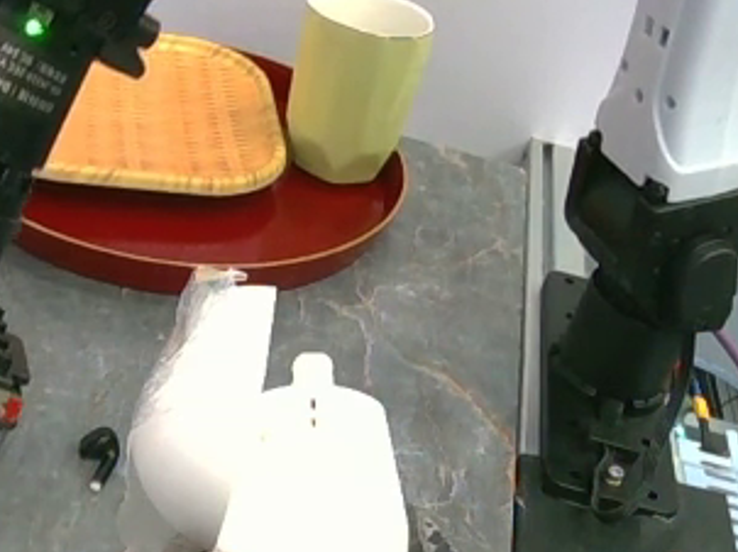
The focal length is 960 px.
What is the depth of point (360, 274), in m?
0.59
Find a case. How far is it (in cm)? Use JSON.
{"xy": [311, 519], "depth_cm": 11.5}
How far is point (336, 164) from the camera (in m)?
0.64
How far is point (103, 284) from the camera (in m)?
0.53
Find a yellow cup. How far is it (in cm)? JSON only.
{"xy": [355, 79], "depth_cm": 59.9}
